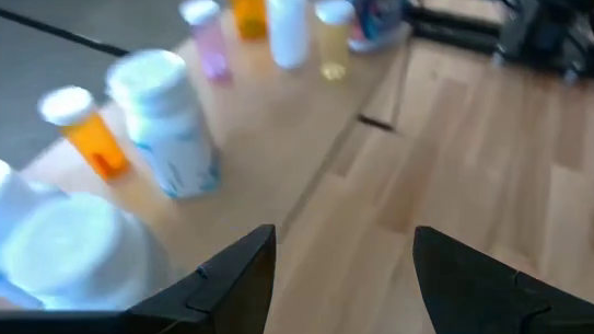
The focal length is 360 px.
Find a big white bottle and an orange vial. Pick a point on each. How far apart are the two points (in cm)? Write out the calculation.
Big white bottle: at (150, 89), depth ≈ 17.4 cm
Orange vial: at (68, 105), depth ≈ 20.7 cm
Gap in the image plane ≈ 6.5 cm
Depth gap = 20.7 − 17.4 = 3.3 cm
Distance = √(gap in the image plane² + depth gap²) = √(6.5² + 3.3²) = 7.3 cm
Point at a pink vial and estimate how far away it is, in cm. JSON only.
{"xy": [199, 9], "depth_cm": 27.2}
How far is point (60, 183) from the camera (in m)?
0.248
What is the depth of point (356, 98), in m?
0.294
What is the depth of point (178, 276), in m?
0.204
